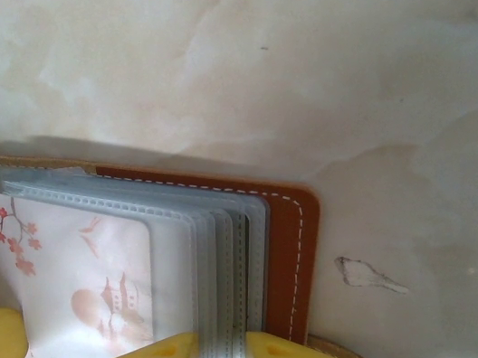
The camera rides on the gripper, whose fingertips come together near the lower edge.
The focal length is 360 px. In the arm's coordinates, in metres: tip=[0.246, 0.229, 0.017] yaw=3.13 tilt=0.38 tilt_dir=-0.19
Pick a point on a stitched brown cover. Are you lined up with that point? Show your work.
Stitched brown cover: pixel (294, 206)
Spot straight below the gripper: (223, 348)
Gap right in the picture ≈ 0.015 m
Gap up in the picture ≈ 0.040 m
Picture right, in the arm's axes = (cos(yaw), sin(yaw)) = (cos(3.13), sin(3.13)) = (-1.000, 0.012)
Picture up, in the arm's axes = (-sin(yaw), cos(yaw)) = (-0.012, -1.000)
Move = gap right × picture right + gap up × picture up = 0.015 × (-1.000, 0.012) + 0.040 × (-0.012, -1.000) = (-0.015, -0.040) m
Goal = tip + move = (0.246, 0.229) + (-0.015, -0.040) = (0.231, 0.189) m
Distance to move = √((-0.015)² + (-0.040)²) = 0.043 m
Lined up (within 0.02 m)? 0.043 ≥ 0.02, so no
